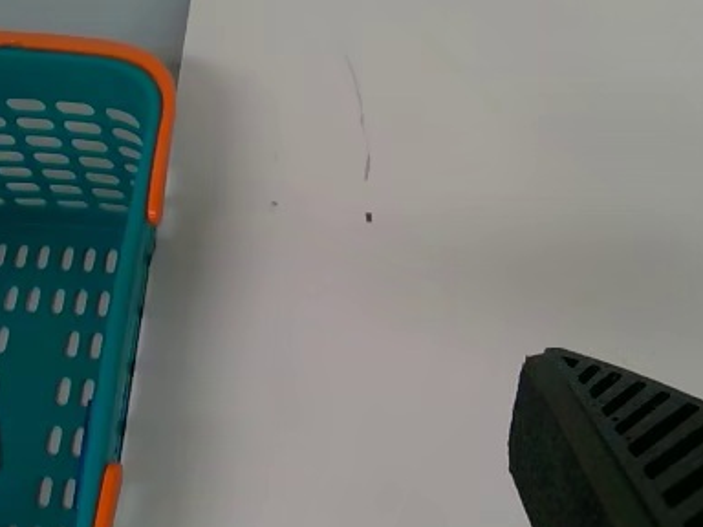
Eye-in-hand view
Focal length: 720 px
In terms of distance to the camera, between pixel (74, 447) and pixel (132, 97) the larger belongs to pixel (74, 447).
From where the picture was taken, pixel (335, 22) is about 50.7 centimeters away.
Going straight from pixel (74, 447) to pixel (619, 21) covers 49.6 centimeters.
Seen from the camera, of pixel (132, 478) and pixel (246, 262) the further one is pixel (246, 262).
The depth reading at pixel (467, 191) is 45.6 centimeters.
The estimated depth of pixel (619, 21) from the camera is 52.3 centimeters.
